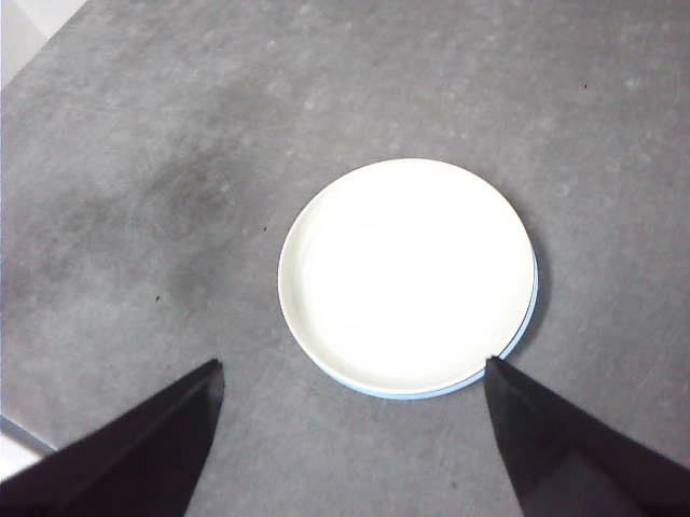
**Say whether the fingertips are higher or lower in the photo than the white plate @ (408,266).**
Lower

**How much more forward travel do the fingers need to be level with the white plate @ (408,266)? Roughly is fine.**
Approx. 0.28 metres

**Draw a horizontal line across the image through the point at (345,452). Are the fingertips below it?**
No

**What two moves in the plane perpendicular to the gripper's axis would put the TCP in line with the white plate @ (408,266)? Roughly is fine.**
0.05 metres right / 0.09 metres down

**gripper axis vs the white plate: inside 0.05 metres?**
No

